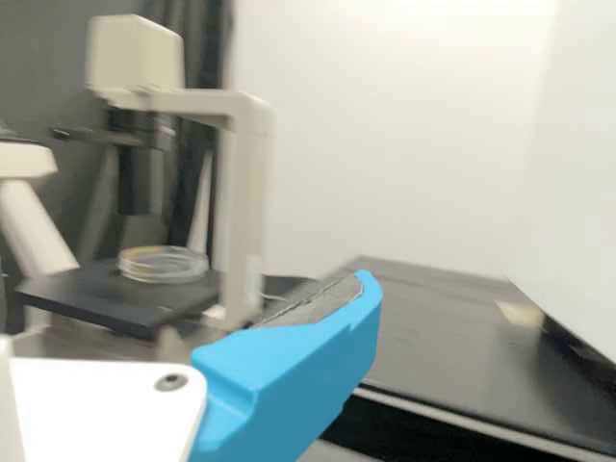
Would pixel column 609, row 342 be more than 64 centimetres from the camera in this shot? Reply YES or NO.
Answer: NO.
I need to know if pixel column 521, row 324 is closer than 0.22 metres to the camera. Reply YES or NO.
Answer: NO.
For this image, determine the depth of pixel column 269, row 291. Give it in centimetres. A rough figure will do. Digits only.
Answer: 103
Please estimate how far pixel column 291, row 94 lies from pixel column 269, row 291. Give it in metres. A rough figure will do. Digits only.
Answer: 0.47
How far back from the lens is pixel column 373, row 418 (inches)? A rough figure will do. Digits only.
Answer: 14
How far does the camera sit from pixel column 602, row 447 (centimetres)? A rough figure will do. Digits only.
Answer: 29
